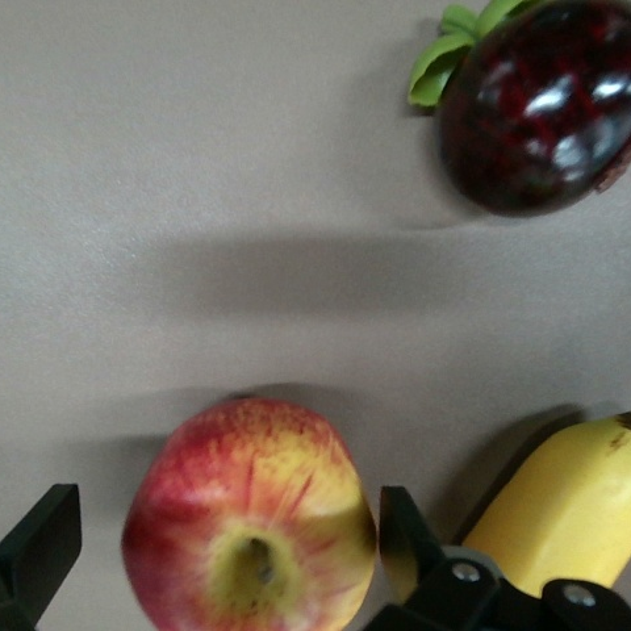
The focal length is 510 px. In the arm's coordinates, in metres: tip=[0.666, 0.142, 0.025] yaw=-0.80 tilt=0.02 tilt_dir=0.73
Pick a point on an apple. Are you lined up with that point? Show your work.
Apple: at (250, 525)
Going straight down, the gripper lands at: (229, 513)
Error right in the image ≈ 0.007 m
Error up in the image ≈ 0.011 m (measured parallel to the ground, though from here the point appears below the landing spot)
Image right, in the arm's axes = (cos(yaw), sin(yaw)) = (cos(-0.80), sin(-0.80)) = (0.697, -0.717)
Image up, in the arm's axes = (-sin(yaw), cos(yaw)) = (0.717, 0.697)
Move = error right × image right + error up × image up = 0.007 × (0.697, -0.717) + 0.011 × (0.717, 0.697) = (0.013, 0.003) m
New position = tip + move = (0.666, 0.142) + (0.013, 0.003) = (0.679, 0.145) m
Distance to move = √(0.013² + 0.003²) = 0.013 m
Lined up (within 0.02 m)? 0.013 < 0.02, so yes
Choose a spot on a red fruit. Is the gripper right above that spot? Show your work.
Red fruit: at (551, 104)
Going straight down, the gripper lands at: (229, 513)
Error right in the image ≈ 0.089 m
Error up in the image ≈ 0.119 m
Image right, in the arm's axes = (cos(yaw), sin(yaw)) = (cos(-0.80), sin(-0.80)) = (0.697, -0.717)
Image up, in the arm's axes = (-sin(yaw), cos(yaw)) = (0.717, 0.697)
Move = error right × image right + error up × image up = 0.089 × (0.697, -0.717) + 0.119 × (0.717, 0.697) = (0.147, 0.019) m
New position = tip + move = (0.666, 0.142) + (0.147, 0.019) = (0.813, 0.161) m
Distance to move = √(0.147² + 0.019²) = 0.148 m
Lined up (within 0.02 m)? 0.148 ≥ 0.02, so no
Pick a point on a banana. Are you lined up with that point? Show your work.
Banana: at (571, 515)
Going straight down, the gripper lands at: (229, 513)
Error right in the image ≈ 0.110 m
Error up in the image ≈ -0.003 m
Image right, in the arm's axes = (cos(yaw), sin(yaw)) = (cos(-0.80), sin(-0.80)) = (0.697, -0.717)
Image up, in the arm's axes = (-sin(yaw), cos(yaw)) = (0.717, 0.697)
Move = error right × image right + error up × image up = 0.110 × (0.697, -0.717) + (-0.003) × (0.717, 0.697) = (0.075, -0.081) m
New position = tip + move = (0.666, 0.142) + (0.075, -0.081) = (0.741, 0.061) m
Distance to move = √(0.075² + (-0.081)²) = 0.110 m
Lined up (within 0.02 m)? 0.110 ≥ 0.02, so no
